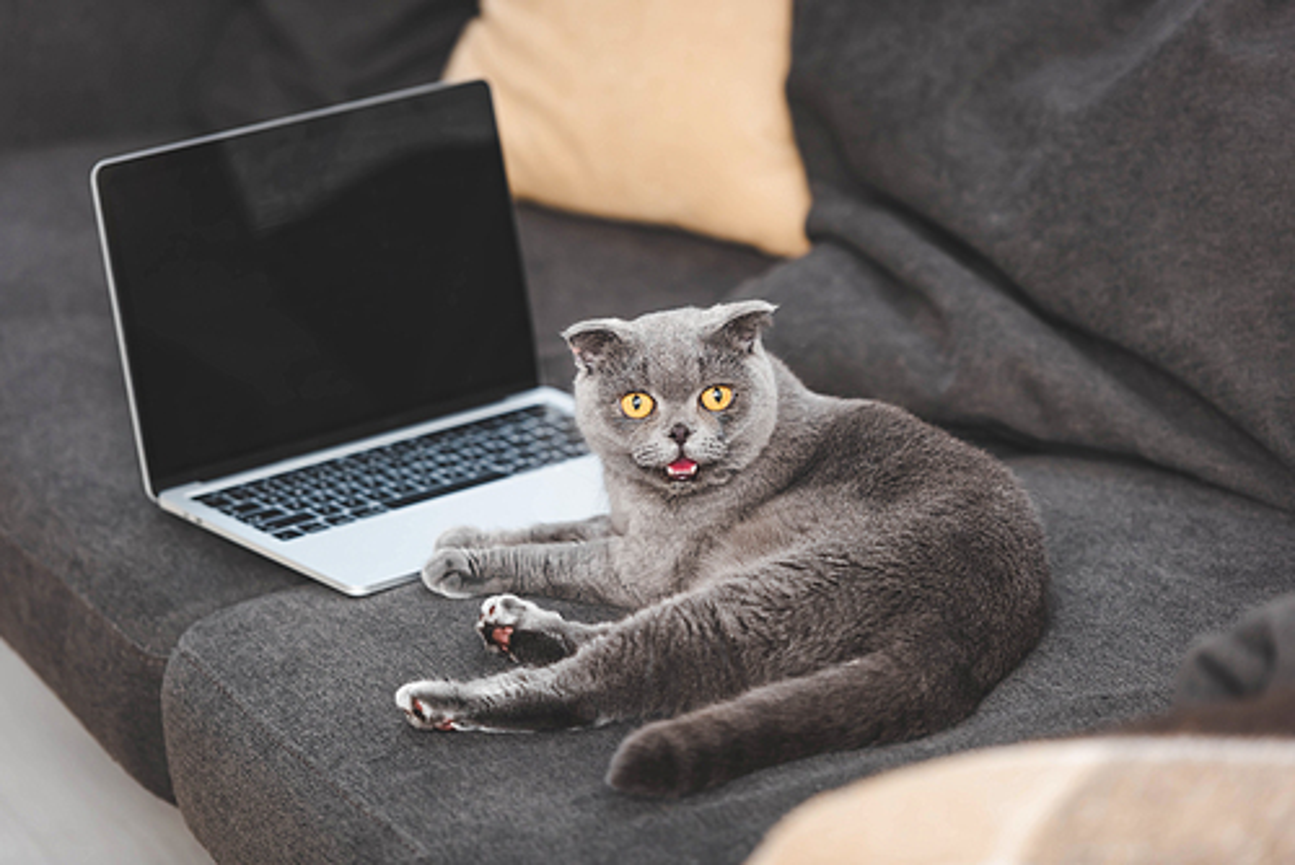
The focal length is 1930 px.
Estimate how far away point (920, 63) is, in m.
1.321
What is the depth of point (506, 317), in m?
1.335
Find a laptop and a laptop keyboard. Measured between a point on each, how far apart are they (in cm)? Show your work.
Laptop: at (335, 337), depth ≈ 127.3 cm
Laptop keyboard: at (400, 475), depth ≈ 123.5 cm
Gap in the image plane ≈ 10.2 cm
Depth gap = 127.3 − 123.5 = 3.8 cm
Total distance = √(gap in the image plane² + depth gap²) = √(10.2² + 3.8²) = 10.9 cm
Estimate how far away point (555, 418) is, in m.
1.311
